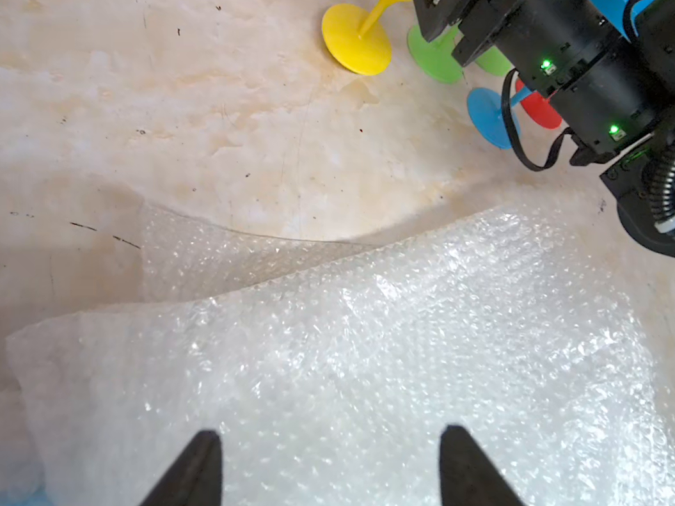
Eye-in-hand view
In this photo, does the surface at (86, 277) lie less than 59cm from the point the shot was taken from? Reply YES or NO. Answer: YES
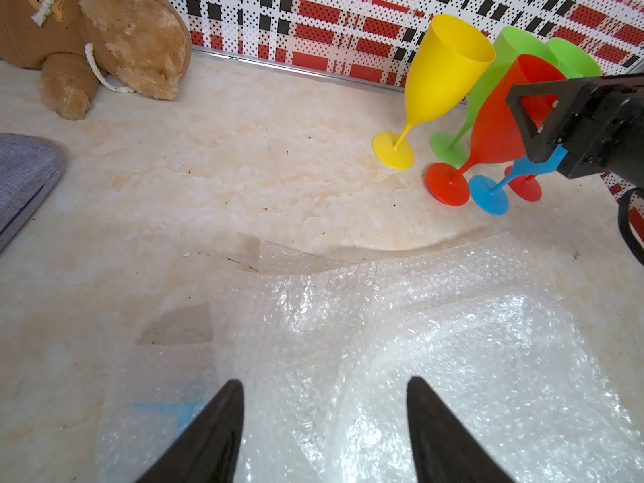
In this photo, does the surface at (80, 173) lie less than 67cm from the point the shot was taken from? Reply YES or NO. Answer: YES
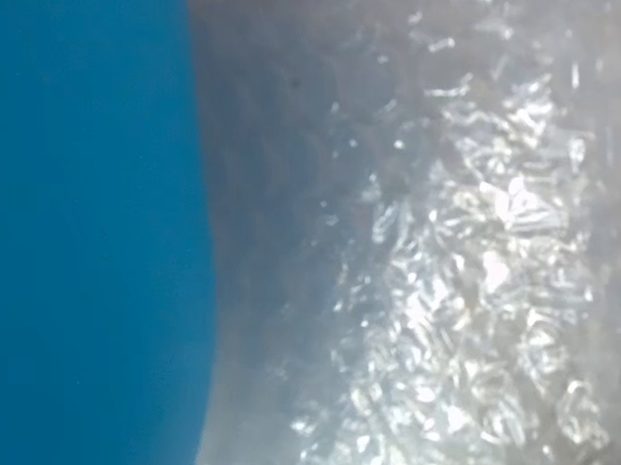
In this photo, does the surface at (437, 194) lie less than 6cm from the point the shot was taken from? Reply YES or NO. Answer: NO
